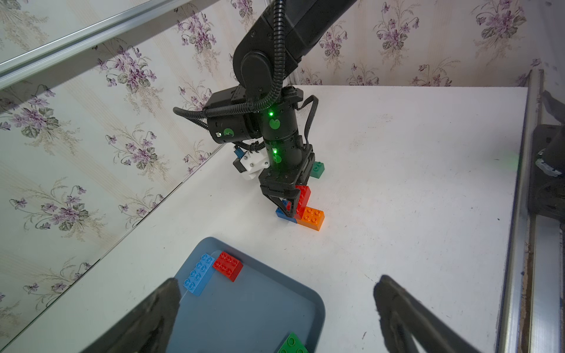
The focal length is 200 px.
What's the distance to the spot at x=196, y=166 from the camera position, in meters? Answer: 0.704 meters
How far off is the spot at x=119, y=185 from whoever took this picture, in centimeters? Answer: 55.3 centimeters
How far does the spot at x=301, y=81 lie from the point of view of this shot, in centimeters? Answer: 92.7 centimeters
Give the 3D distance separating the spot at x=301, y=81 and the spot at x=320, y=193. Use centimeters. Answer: 66.1 centimeters
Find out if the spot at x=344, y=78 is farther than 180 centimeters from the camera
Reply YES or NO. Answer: NO
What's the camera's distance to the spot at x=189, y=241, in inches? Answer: 18.4 inches
